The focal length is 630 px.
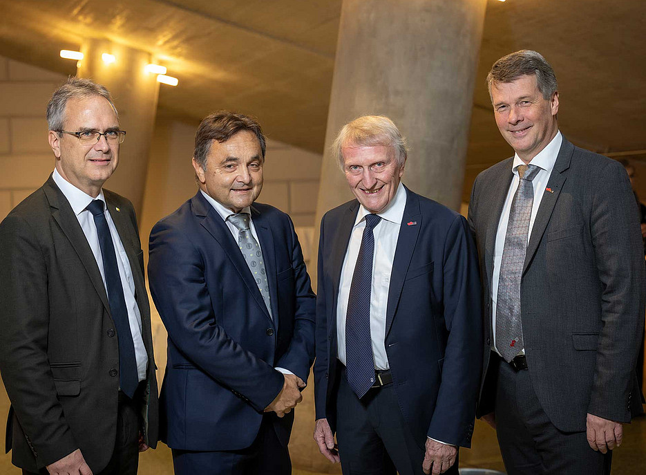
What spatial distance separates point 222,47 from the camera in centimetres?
773

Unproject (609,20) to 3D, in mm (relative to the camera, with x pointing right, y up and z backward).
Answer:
(2568, 1948, -5660)

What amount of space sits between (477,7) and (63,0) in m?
5.03

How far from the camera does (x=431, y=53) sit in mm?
3729

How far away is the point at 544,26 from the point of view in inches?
234

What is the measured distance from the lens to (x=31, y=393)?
5.70 ft

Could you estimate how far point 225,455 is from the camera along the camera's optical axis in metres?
2.03

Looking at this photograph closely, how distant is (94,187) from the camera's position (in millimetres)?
1974

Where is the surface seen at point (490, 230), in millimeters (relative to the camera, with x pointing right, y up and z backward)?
(574, 24, -2166)

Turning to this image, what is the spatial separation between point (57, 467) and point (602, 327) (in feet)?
5.45

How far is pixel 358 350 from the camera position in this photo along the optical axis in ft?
6.65

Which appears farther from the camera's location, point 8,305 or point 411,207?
point 411,207

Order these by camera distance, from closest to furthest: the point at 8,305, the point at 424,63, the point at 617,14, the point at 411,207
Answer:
the point at 8,305, the point at 411,207, the point at 424,63, the point at 617,14

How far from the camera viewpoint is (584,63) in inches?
266

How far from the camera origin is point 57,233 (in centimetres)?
184

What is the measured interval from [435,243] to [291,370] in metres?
0.65

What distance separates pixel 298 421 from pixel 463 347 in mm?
2373

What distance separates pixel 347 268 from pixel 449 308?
366mm

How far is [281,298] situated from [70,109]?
35.8 inches

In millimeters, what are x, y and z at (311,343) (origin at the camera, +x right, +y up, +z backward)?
(-40, -382, -2262)

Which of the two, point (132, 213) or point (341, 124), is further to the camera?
point (341, 124)

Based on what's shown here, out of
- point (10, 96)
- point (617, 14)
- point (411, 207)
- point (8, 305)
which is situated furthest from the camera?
point (10, 96)
